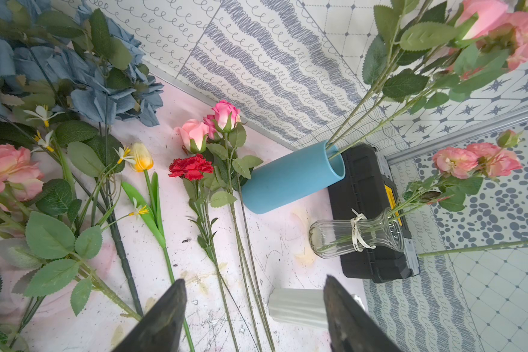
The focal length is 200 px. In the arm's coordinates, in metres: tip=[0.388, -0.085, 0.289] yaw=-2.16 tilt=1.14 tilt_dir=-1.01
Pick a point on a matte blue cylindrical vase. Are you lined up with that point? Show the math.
Matte blue cylindrical vase: pixel (298, 174)
Spot straight below the gripper: (121, 293)
Offset right in the picture ≈ 0.196 m
Offset up in the picture ≈ 0.174 m
Picture right, in the arm's axes = (cos(yaw), sin(yaw)) = (cos(-2.16), sin(-2.16)) = (-0.556, -0.831)
Picture up, in the arm's axes = (-sin(yaw), cos(yaw)) = (0.831, -0.556)
Move = offset right × picture right + offset up × picture up = 0.196 × (-0.556, -0.831) + 0.174 × (0.831, -0.556) = (0.036, -0.260) m
New position = tip + move = (0.388, -0.085) + (0.036, -0.260) = (0.424, -0.345) m
Length of the move = √(0.036² + (-0.260)²) = 0.262 m
Lined up (within 0.02 m)? 0.262 ≥ 0.02, so no
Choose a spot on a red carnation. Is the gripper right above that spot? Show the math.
Red carnation: pixel (188, 168)
Spot straight below the gripper: (121, 293)
Offset right in the picture ≈ 0.036 m
Offset up in the picture ≈ 0.170 m
Picture right, in the arm's axes = (cos(yaw), sin(yaw)) = (cos(-2.16), sin(-2.16)) = (-0.556, -0.831)
Picture up, in the arm's axes = (-sin(yaw), cos(yaw)) = (0.831, -0.556)
Move = offset right × picture right + offset up × picture up = 0.036 × (-0.556, -0.831) + 0.170 × (0.831, -0.556) = (0.121, -0.124) m
New position = tip + move = (0.388, -0.085) + (0.121, -0.124) = (0.509, -0.209) m
Length of the move = √(0.121² + (-0.124)²) = 0.173 m
Lined up (within 0.02 m)? 0.173 ≥ 0.02, so no
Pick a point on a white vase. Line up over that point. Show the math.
White vase: pixel (296, 306)
Spot straight below the gripper: (121, 293)
Offset right in the picture ≈ 0.279 m
Offset up in the picture ≈ -0.019 m
Picture right, in the arm's axes = (cos(yaw), sin(yaw)) = (cos(-2.16), sin(-2.16)) = (-0.556, -0.831)
Picture up, in the arm's axes = (-sin(yaw), cos(yaw)) = (0.831, -0.556)
Move = offset right × picture right + offset up × picture up = 0.279 × (-0.556, -0.831) + (-0.019) × (0.831, -0.556) = (-0.171, -0.221) m
New position = tip + move = (0.388, -0.085) + (-0.171, -0.221) = (0.217, -0.306) m
Length of the move = √((-0.171)² + (-0.221)²) = 0.279 m
Already lined up (within 0.02 m)? 0.279 ≥ 0.02, so no
